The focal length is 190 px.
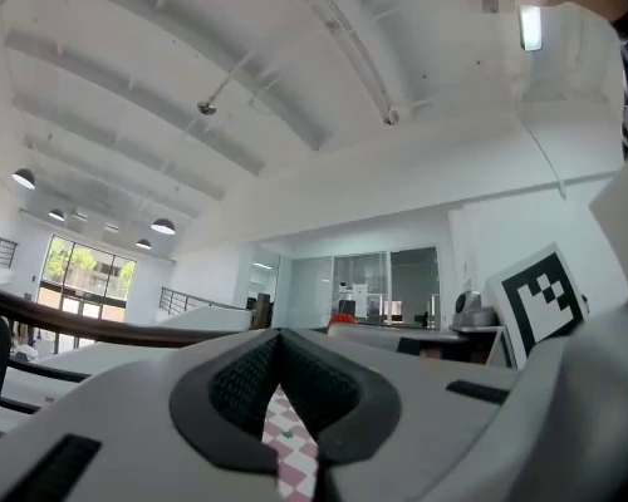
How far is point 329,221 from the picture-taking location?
2408 millimetres

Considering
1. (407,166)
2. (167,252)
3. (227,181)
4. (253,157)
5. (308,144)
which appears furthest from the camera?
(167,252)

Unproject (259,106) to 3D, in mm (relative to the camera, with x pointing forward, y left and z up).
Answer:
(2187, 708, 2073)

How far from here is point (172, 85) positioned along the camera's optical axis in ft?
5.634

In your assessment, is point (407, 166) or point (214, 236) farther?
point (214, 236)

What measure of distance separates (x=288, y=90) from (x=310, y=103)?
14.37 inches

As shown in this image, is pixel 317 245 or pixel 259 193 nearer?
pixel 259 193

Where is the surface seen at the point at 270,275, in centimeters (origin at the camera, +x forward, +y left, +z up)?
(482.9, 111.5, -64.9)

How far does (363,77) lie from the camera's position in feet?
5.434

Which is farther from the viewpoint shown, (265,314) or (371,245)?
(371,245)

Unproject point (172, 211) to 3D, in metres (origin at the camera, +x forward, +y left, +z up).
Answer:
(4.781, 4.342, 1.207)

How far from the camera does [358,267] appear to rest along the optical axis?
14.127ft

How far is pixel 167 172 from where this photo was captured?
334.5 centimetres

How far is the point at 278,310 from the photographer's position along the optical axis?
4607mm

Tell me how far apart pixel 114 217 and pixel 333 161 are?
22.991ft

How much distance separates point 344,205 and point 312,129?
146.1 centimetres

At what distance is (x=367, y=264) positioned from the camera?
166.32 inches

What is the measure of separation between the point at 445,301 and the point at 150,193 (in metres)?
7.352

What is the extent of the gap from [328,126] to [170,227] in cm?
364.3

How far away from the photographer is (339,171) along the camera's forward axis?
257.0 centimetres

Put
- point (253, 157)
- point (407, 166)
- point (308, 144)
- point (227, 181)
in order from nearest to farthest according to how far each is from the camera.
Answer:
point (407, 166) < point (308, 144) < point (253, 157) < point (227, 181)

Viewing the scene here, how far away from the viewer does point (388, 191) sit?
206.5 cm

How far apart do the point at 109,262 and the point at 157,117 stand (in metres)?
5.649
